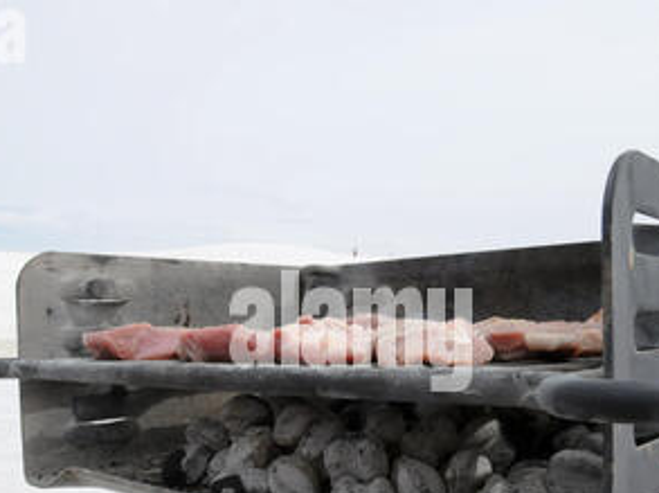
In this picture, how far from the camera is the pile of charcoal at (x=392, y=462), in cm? 96.9 cm.
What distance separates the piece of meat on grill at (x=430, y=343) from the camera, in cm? 83.2 cm.
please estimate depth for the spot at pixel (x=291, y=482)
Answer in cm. 95.9 cm.
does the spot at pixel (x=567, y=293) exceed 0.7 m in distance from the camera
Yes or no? Yes.
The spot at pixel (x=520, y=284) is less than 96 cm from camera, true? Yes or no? No.
